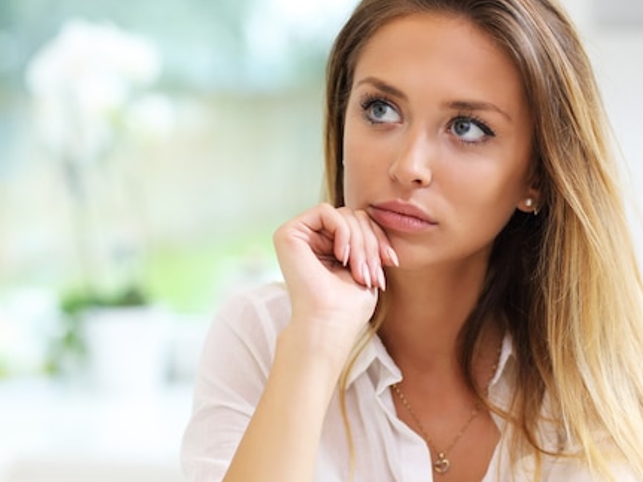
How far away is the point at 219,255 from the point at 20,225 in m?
0.51

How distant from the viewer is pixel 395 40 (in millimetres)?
1638

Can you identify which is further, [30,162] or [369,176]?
[30,162]

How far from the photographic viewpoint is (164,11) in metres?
3.11

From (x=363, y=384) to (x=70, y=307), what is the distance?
1.33 m

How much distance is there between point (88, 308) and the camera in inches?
113

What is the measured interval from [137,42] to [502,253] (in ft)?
4.99

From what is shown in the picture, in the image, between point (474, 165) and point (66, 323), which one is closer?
point (474, 165)

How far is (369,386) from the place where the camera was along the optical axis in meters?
1.73

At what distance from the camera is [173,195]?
3130 millimetres

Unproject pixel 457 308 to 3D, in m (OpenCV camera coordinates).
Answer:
(0.19, 0.09, 1.81)

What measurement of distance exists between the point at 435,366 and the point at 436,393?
0.13 feet

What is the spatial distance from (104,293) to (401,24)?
152cm

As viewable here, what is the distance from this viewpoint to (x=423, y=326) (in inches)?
70.7

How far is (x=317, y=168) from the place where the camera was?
308 centimetres

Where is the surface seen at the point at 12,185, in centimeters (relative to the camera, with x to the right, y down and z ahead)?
(-76, -14, 320)

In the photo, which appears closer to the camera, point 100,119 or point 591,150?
point 591,150

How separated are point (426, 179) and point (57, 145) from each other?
5.44 feet

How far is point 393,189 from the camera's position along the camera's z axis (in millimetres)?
1583

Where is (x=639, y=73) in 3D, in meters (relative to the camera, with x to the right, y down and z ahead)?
(0.60, -0.32, 2.45)

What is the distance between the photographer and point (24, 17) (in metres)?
3.17
